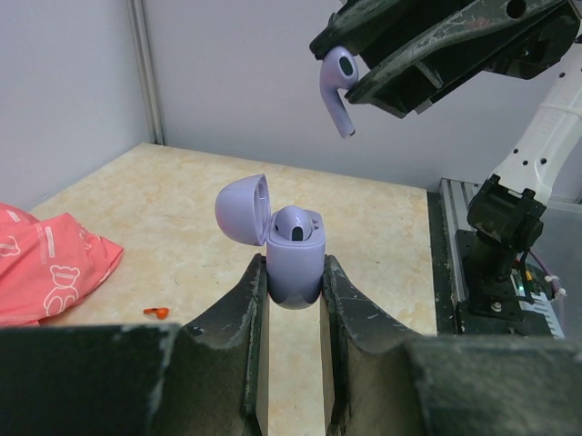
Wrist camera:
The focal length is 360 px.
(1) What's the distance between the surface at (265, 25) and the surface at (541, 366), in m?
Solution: 0.820 m
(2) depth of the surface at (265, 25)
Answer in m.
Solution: 0.735 m
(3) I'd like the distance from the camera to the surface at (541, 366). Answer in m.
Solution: 0.032 m
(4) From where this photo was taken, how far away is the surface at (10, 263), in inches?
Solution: 16.2 in
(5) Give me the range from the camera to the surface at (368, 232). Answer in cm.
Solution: 63.2 cm
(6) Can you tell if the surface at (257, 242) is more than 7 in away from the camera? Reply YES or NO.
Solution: NO
